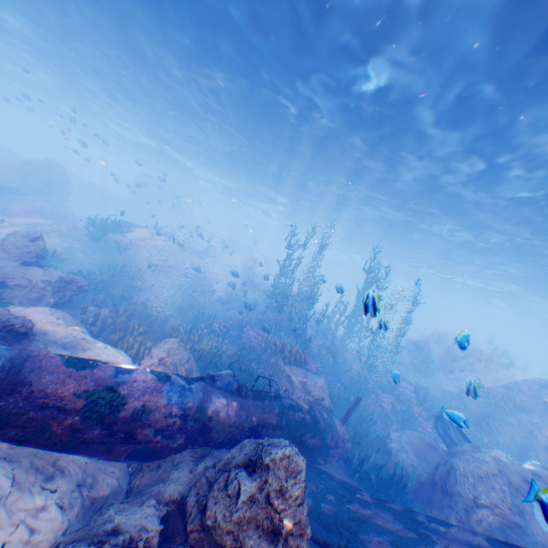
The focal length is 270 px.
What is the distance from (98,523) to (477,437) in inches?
667

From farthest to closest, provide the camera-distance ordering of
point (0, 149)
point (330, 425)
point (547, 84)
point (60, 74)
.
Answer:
point (0, 149) → point (60, 74) → point (547, 84) → point (330, 425)

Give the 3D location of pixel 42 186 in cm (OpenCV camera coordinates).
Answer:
(-1984, -752, 2347)

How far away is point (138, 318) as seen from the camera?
39.4ft

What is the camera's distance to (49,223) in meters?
15.9

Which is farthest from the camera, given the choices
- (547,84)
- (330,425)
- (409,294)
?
(409,294)

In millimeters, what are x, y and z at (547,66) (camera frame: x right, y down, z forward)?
(7839, -5950, 7852)

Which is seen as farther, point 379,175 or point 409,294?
point 409,294

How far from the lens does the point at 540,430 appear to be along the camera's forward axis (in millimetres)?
12992

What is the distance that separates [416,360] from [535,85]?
23.6 meters

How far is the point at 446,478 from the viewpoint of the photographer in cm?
714

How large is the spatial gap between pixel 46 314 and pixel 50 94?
1430 inches

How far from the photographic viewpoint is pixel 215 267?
1305 inches

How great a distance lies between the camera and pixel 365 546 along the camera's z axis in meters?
3.87

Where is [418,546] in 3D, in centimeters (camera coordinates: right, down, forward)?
(215, 406, 407)

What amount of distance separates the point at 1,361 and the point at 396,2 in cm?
1195

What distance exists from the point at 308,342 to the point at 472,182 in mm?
12208

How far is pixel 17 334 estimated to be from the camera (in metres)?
5.62

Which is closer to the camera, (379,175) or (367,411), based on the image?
(367,411)

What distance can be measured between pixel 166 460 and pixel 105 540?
5.31 feet

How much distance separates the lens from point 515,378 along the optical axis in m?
22.5

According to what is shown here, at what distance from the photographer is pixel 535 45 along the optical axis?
24.6 feet

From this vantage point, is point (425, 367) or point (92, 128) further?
point (92, 128)
